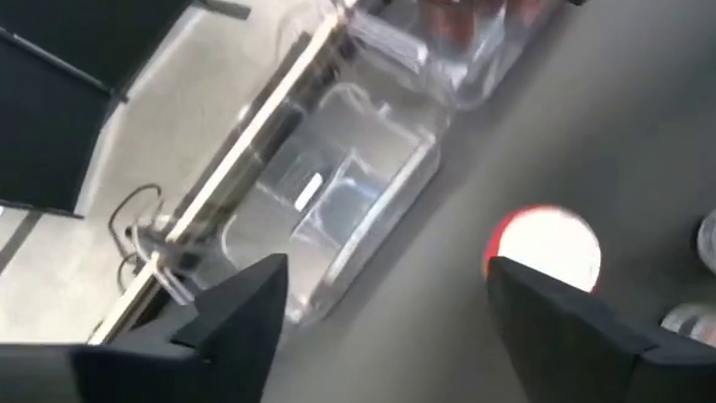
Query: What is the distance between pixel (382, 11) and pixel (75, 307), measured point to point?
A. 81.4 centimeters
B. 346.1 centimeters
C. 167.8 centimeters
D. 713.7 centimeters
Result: C.
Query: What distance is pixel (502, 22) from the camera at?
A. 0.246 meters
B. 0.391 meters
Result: B.
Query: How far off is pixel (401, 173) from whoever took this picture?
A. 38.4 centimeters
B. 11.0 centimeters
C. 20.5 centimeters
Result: A.
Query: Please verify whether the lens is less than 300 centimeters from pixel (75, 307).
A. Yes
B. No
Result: A.
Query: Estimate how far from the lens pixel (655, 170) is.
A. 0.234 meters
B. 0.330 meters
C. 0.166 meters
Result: B.
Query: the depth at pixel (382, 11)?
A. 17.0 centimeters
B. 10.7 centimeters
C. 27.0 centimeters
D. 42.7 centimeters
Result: D.
